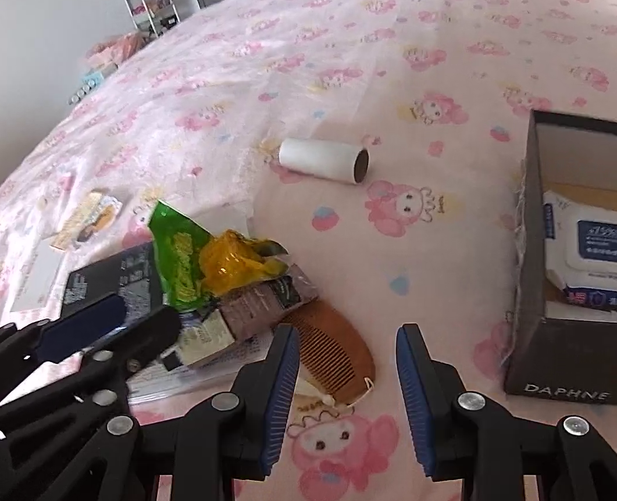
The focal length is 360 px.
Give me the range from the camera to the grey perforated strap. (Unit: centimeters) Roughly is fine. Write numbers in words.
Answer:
no grey perforated strap in view
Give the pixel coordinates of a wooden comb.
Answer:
337,357
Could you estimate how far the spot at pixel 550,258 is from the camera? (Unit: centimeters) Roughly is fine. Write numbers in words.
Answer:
twenty-two centimetres
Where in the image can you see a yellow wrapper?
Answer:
235,258
